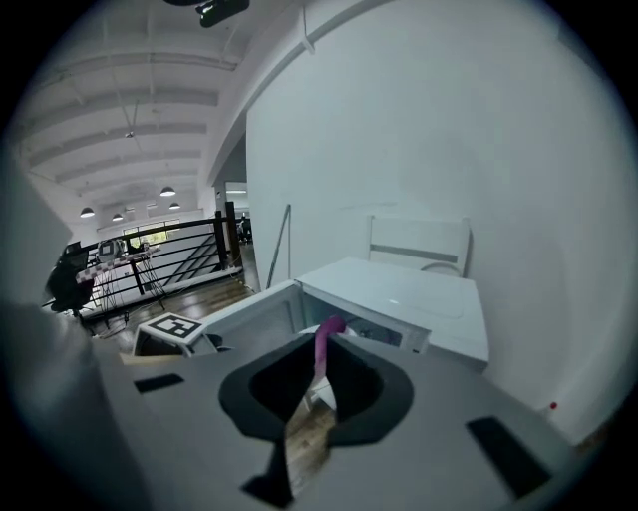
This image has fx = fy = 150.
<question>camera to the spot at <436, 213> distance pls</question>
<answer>0.407m</answer>
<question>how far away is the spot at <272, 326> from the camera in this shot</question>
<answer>0.369m</answer>
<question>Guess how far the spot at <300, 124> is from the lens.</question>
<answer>0.710m</answer>
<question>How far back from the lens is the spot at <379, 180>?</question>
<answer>0.515m</answer>
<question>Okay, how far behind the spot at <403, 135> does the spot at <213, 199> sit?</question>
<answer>2.911m</answer>
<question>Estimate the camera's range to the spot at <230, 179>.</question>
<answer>3.552m</answer>
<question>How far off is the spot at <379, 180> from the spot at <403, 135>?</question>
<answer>0.188m</answer>
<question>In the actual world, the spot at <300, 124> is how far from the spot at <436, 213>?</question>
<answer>0.855m</answer>
